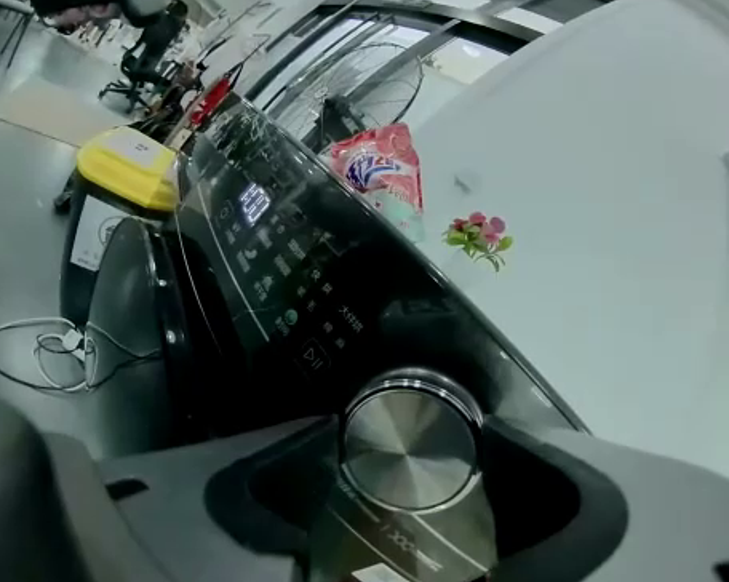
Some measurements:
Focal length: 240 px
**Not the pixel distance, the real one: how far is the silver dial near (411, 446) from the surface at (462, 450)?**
~30 millimetres.

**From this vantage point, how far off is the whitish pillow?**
This photo doesn't show any whitish pillow.

